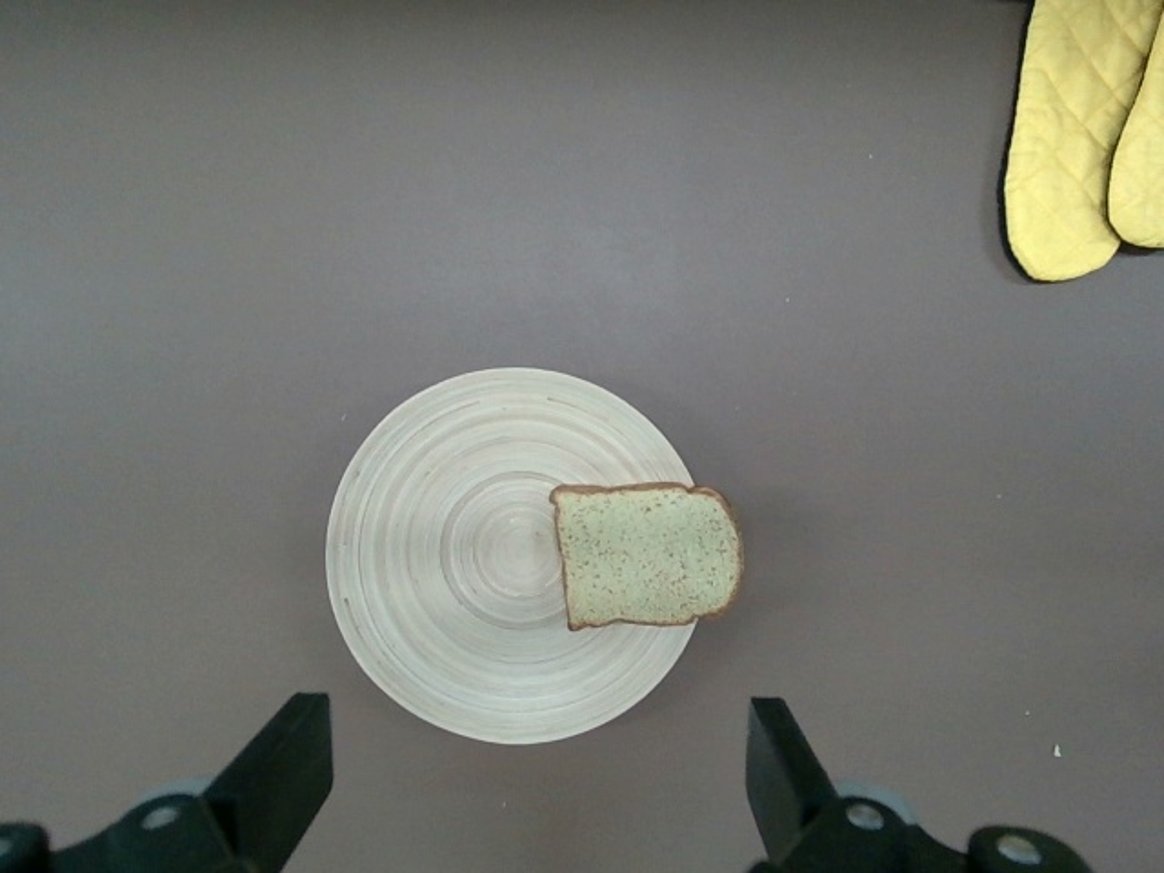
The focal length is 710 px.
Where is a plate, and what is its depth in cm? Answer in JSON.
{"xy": [442, 546], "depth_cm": 57.3}
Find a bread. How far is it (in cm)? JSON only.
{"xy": [652, 553], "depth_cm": 53.7}
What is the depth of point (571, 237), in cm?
56.1
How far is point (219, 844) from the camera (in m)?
0.10
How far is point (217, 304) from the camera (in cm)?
56.3
